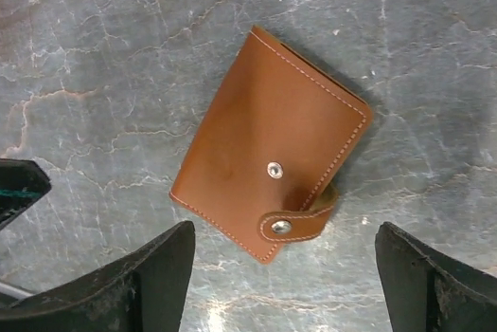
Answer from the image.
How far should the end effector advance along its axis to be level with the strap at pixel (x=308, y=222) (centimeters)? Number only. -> 2.4
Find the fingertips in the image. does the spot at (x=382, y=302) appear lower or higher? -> Lower
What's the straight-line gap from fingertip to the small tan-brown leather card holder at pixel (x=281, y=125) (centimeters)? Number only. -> 5.9
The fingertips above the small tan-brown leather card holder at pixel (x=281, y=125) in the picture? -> No
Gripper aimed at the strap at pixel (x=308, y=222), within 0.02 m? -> No
